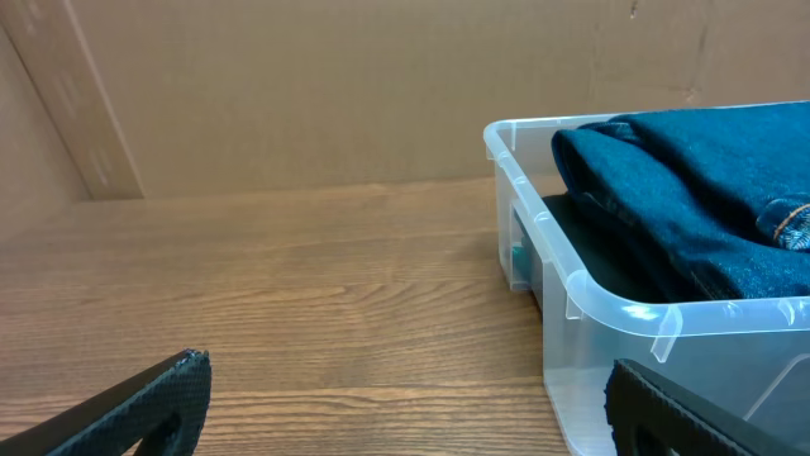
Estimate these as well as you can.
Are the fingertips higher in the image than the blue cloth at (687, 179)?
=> No
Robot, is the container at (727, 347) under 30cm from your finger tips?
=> Yes
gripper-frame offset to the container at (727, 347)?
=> 13.0cm to the right, 4.3cm down, 5.6cm forward
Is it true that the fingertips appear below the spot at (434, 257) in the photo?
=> Yes
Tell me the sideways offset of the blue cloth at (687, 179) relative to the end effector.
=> 17.6cm to the right
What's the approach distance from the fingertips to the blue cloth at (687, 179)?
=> 17.2cm
